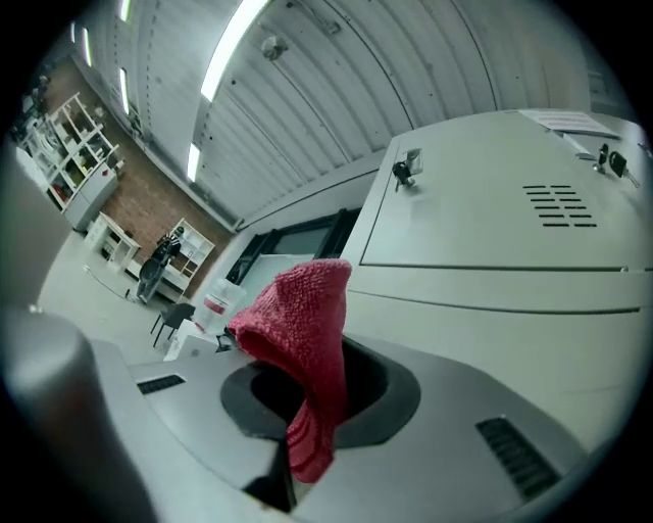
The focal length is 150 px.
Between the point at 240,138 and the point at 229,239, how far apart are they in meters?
2.904

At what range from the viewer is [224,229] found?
3767 millimetres

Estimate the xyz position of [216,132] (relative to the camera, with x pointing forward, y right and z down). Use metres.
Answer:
(1.642, -1.648, -1.901)

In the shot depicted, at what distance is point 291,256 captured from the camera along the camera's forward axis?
6.478 ft

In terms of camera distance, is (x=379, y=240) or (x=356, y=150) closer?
(x=379, y=240)

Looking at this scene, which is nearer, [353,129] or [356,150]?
[353,129]

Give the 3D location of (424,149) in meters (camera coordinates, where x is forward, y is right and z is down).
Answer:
(0.228, 0.188, -0.207)

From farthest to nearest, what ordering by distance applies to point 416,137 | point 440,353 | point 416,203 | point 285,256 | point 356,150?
point 285,256, point 356,150, point 416,137, point 416,203, point 440,353

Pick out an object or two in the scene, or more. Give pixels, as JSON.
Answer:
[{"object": "locker door", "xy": [489, 224]}, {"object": "cloth", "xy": [300, 318]}]

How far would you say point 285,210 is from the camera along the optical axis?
2362 mm

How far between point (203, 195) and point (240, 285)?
265.0cm

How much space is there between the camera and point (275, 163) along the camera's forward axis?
1899 millimetres

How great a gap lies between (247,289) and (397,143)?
248.2cm

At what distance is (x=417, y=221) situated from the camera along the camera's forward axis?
0.486 ft

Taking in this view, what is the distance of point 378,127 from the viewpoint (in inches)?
42.59

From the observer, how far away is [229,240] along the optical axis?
3873 millimetres

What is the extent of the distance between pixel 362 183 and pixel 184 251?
423.2 cm

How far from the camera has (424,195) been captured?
16.3 cm
